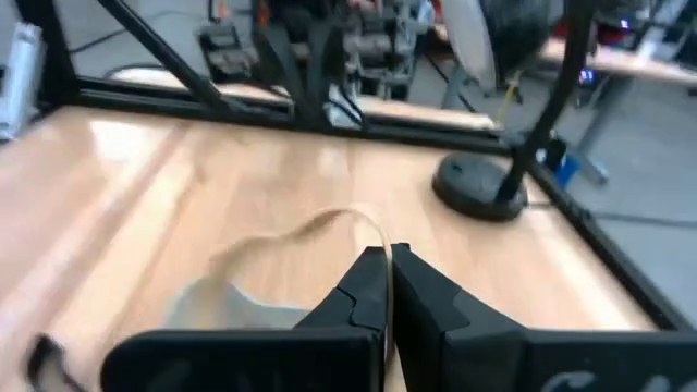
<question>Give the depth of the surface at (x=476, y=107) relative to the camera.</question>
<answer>The surface at (x=476, y=107) is at a depth of 286.5 centimetres.</answer>
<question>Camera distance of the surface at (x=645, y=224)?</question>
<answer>From the lens, the surface at (x=645, y=224) is about 210.2 centimetres away.</answer>
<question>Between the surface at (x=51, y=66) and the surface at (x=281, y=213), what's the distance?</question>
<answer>The vector from the surface at (x=51, y=66) to the surface at (x=281, y=213) has a length of 39.1 centimetres.</answer>
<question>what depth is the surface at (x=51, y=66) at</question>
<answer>Measured from the camera, the surface at (x=51, y=66) is 47.4 centimetres away.</answer>
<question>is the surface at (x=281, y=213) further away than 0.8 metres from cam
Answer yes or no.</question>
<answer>No.</answer>
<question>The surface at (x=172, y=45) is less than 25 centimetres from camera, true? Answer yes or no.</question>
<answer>No.</answer>
